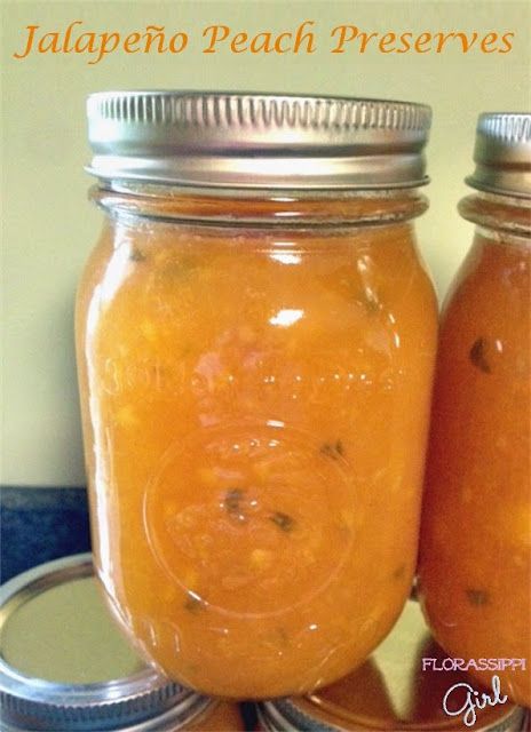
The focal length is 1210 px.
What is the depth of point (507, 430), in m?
0.280
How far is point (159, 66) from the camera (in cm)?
33.2
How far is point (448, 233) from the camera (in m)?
0.345
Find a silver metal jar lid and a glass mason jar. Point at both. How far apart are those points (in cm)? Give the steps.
Silver metal jar lid: at (259, 138), depth ≈ 24.2 cm
Glass mason jar: at (255, 381), depth ≈ 25.9 cm
Difference in the image plane ≈ 4.9 cm
Depth difference = 25.9 - 24.2 = 1.7 cm
Straight-line distance = √(difference in the image plane² + depth difference²) = √(4.9² + 1.7²) = 5.2 cm
